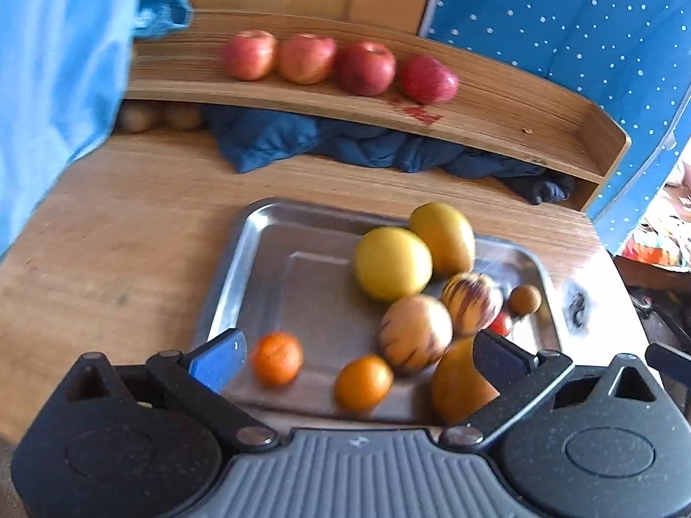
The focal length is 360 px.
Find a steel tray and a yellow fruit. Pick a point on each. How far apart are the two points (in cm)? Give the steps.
Steel tray: pixel (283, 276), depth: about 27.3 cm
Yellow fruit: pixel (392, 260), depth: about 25.3 cm
Offset across the image: about 8.4 cm
Depth offset = 27.3 - 25.3 = 2.0 cm
Straight-line distance = sqrt(offset across the image^2 + depth offset^2) = sqrt(8.4^2 + 2.0^2) = 8.6 cm
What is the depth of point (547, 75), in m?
0.43
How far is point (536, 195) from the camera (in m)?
0.43
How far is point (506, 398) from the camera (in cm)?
7.2
